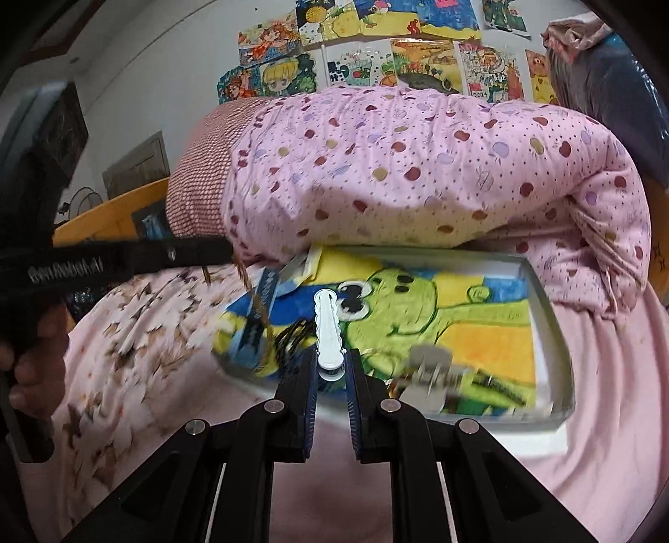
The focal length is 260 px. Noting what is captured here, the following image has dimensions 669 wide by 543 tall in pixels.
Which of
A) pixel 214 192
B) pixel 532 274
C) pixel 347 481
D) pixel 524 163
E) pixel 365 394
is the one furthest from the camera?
pixel 214 192

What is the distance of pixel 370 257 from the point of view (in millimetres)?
391

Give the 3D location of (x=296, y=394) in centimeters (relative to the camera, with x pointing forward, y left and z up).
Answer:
(8.7, 1.2, -3.7)

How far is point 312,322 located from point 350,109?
1.124ft

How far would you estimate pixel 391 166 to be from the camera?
0.270m

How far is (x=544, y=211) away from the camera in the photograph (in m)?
0.263

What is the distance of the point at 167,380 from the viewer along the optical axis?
0.840 ft

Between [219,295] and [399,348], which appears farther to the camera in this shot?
[219,295]

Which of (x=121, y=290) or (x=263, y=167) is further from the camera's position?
(x=121, y=290)

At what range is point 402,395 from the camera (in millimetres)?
174

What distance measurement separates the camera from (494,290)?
0.963ft

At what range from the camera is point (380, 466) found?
158mm

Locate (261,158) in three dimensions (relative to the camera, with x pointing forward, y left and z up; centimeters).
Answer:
(36.5, 11.2, 21.3)

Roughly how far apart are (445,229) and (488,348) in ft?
0.477

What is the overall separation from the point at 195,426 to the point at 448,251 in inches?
14.15

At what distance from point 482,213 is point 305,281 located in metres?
0.267

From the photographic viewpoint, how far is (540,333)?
0.696 ft
